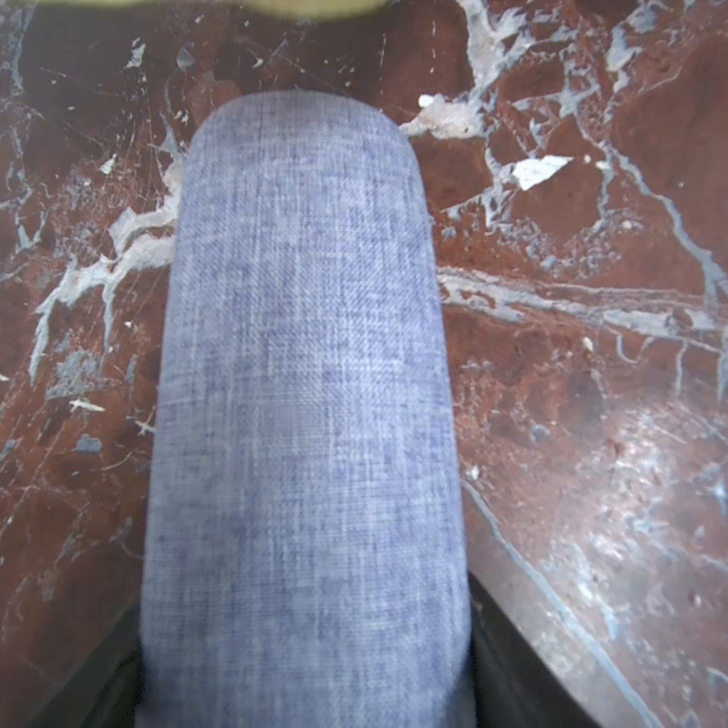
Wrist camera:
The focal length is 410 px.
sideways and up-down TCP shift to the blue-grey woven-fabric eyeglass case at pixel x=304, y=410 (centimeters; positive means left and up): (0.2, 4.7)
